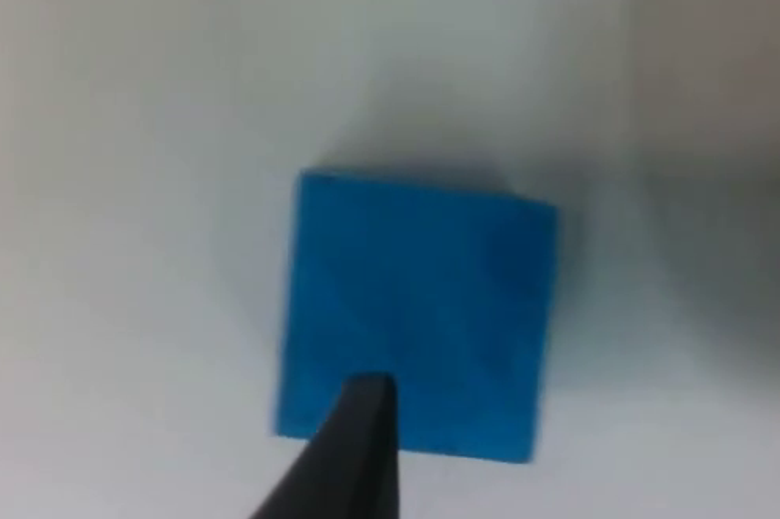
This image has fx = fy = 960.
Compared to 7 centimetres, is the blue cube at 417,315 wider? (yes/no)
no
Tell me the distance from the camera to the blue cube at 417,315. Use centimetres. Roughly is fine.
18
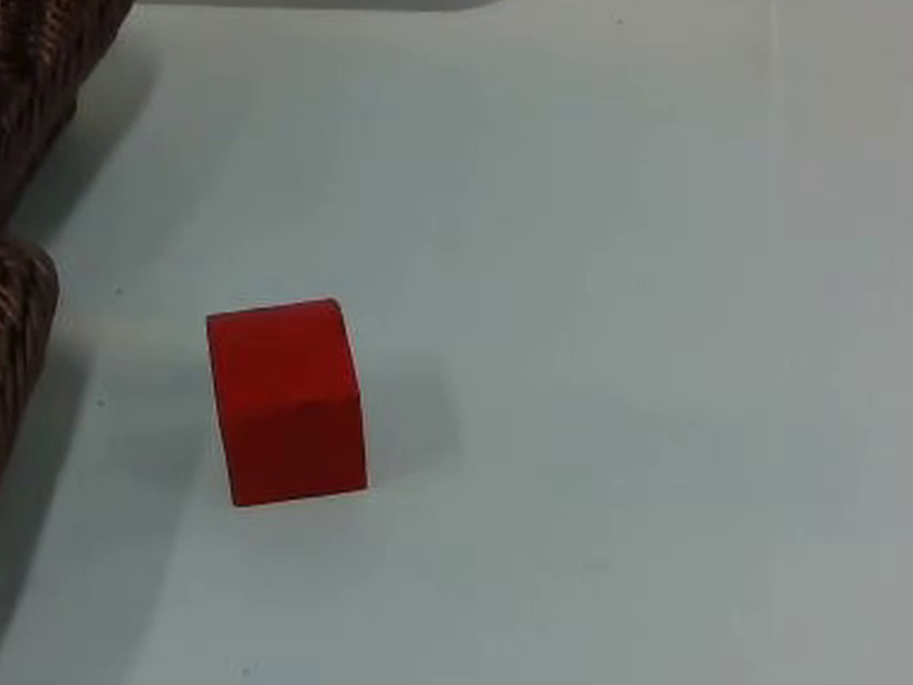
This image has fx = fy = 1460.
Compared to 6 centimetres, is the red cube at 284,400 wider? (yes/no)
no
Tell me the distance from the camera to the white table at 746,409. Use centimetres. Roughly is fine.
53
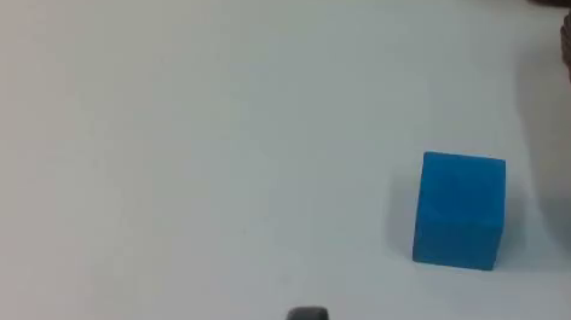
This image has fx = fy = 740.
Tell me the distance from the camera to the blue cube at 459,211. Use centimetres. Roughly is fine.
42
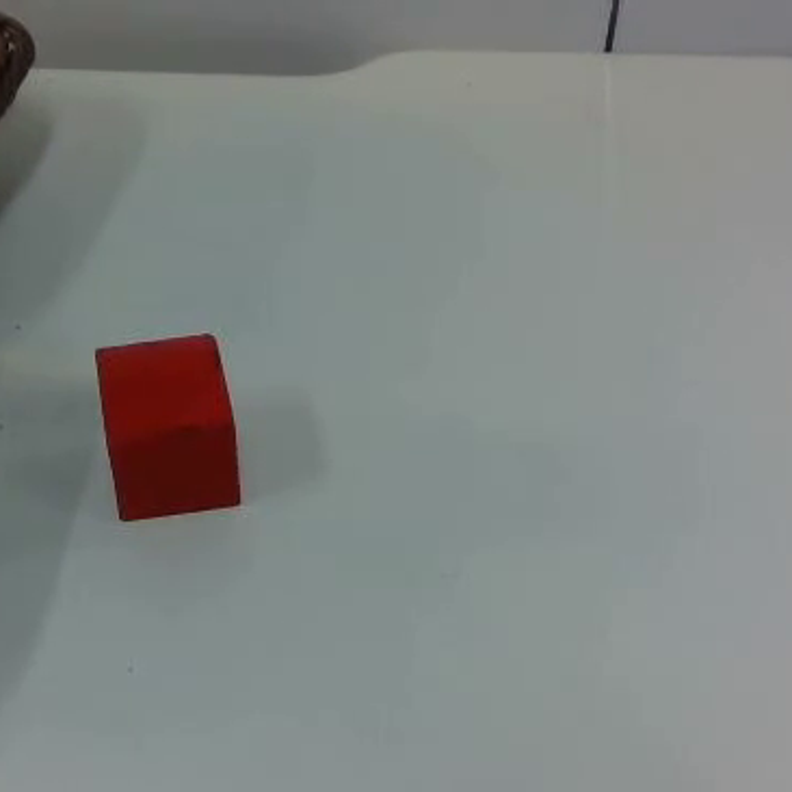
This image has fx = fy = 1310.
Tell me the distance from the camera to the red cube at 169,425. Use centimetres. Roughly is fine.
48
